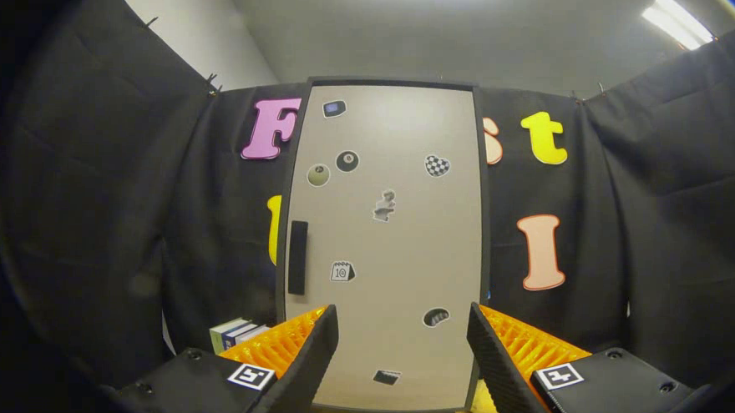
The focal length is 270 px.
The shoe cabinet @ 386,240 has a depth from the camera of 46.6cm.
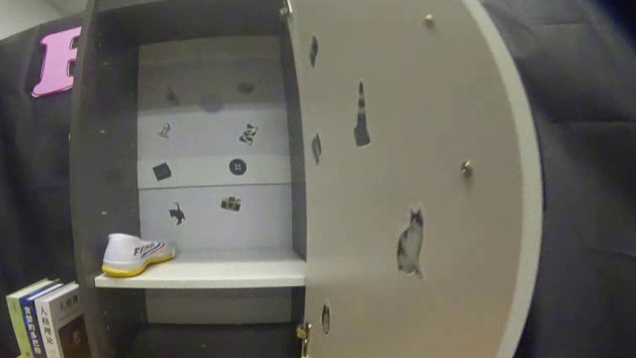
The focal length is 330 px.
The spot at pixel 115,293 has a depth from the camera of 45.4cm.
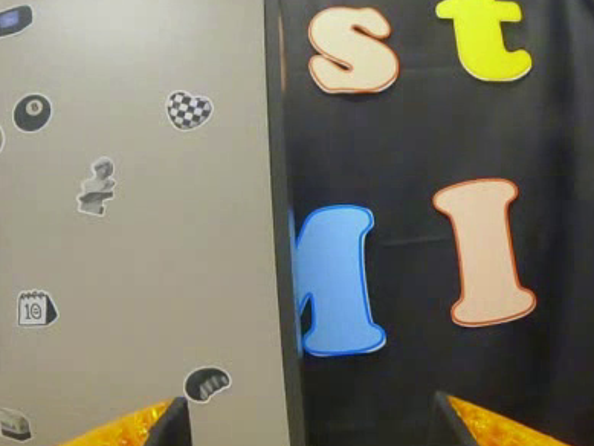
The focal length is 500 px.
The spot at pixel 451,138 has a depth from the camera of 88.2cm.
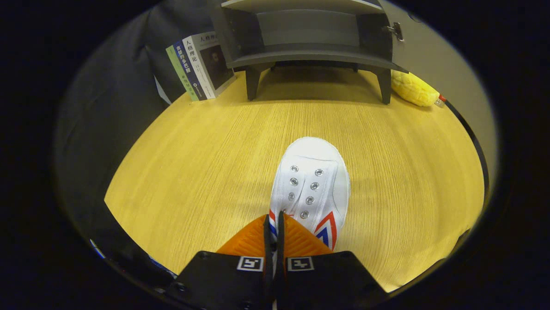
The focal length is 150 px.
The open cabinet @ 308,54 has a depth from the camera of 19.6cm.
